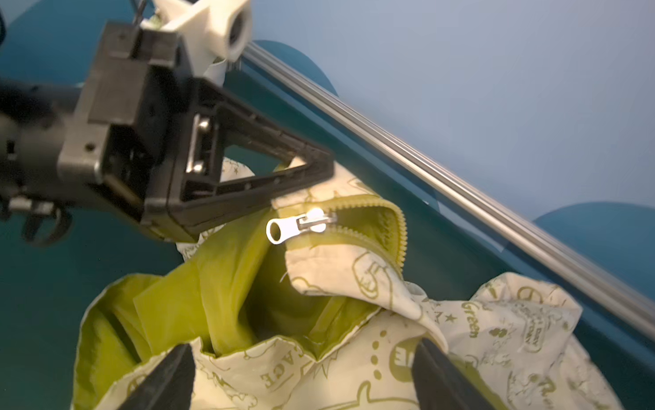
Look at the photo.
camera depth of the point at column 87, row 168 - 9.2 centimetres.
olive zipper teeth position in the image - column 403, row 239
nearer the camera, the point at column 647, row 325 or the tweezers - No tweezers in this image.
